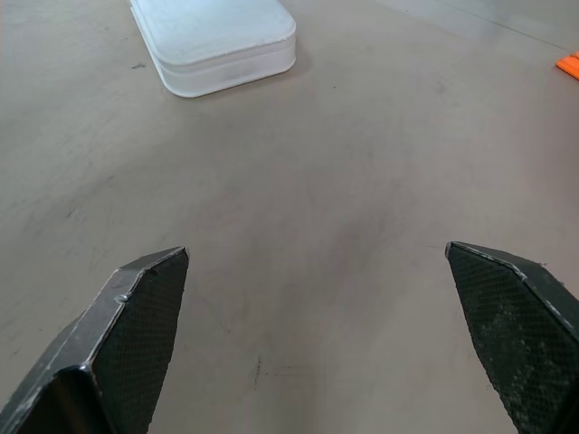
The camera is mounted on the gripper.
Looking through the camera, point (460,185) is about 17.8 centimetres away.
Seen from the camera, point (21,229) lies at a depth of 15.0 centimetres.
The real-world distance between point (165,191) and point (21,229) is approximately 6.1 centimetres.
